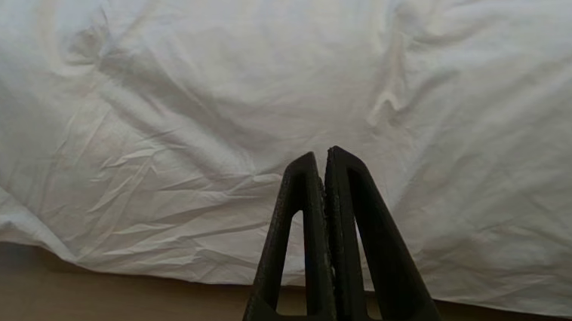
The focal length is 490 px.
[request] Quick one: depth of the spot at (241, 212)? (in inches) Round it. Answer in JSON.
[reply] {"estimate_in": 21}
[request] Quick one: depth of the spot at (478, 40)? (in inches) Round it. Answer in JSON.
[reply] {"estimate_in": 18}
[request] Quick one: depth of the spot at (324, 137)? (in inches) Round it. Answer in JSON.
[reply] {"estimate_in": 19}
[request] Quick one: depth of the spot at (558, 32)? (in inches) Round it. Answer in JSON.
[reply] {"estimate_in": 17}
[request] Quick one: depth of the spot at (273, 121)? (in inches) Round it. Answer in JSON.
[reply] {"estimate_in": 19}
[request] Quick one: depth of the spot at (482, 197)? (in inches) Round it. Answer in JSON.
[reply] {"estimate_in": 19}
[request] please estimate depth for the spot at (98, 176)
(in inches) Round it. Answer in JSON.
[reply] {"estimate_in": 22}
